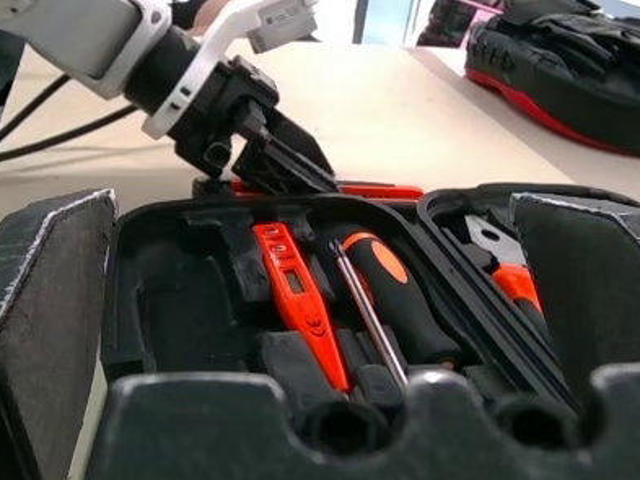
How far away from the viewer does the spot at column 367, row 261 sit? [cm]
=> 28.6 centimetres.
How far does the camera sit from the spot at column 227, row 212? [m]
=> Maybe 0.306 metres.
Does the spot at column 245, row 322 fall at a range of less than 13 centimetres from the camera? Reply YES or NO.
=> NO
